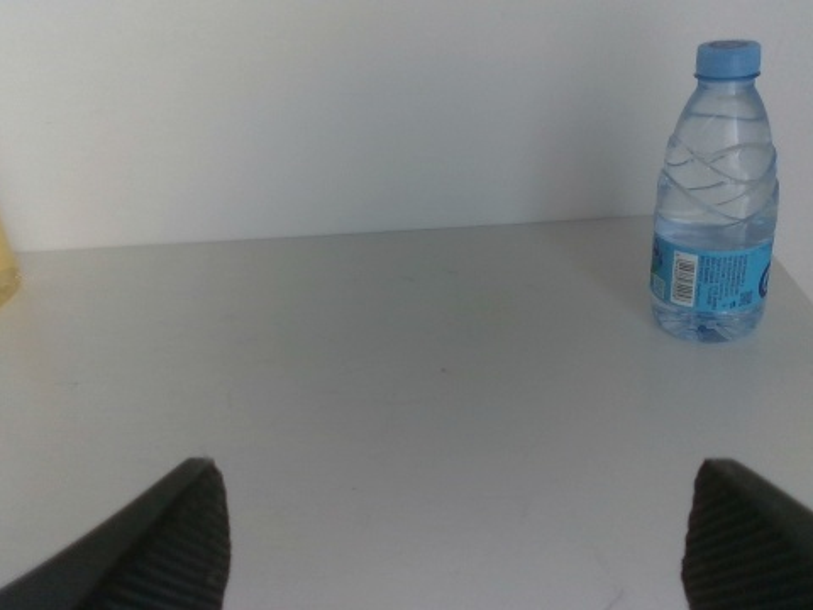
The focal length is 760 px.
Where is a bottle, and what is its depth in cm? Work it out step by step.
Pixel: (715, 214)
Edge pixels: (701, 341), (734, 41)
Size in pixels = √((734 − 701)² + (341 − 41)²) = 302 px
True size ≈ 16.5 cm
Distance = focal length × true size ÷ size in pixels = 760 × 16.5 ÷ 302 = 41.5 cm
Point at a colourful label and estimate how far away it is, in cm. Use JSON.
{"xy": [703, 280], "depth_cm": 41.9}
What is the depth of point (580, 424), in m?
0.39
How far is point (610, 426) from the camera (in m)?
0.39
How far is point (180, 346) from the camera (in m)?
0.50
